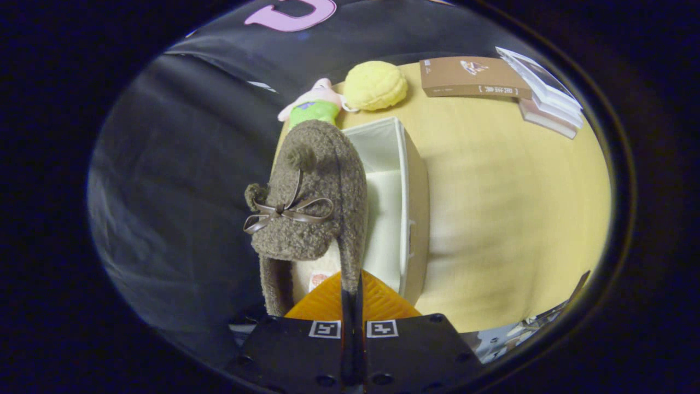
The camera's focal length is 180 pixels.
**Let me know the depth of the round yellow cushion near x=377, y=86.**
around 0.307 metres

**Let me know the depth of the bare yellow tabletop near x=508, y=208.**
around 0.224 metres

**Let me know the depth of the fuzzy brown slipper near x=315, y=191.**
around 0.123 metres

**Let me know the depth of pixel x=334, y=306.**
around 0.089 metres

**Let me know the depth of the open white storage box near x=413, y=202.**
around 0.172 metres

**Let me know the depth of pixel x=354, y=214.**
around 0.122 metres

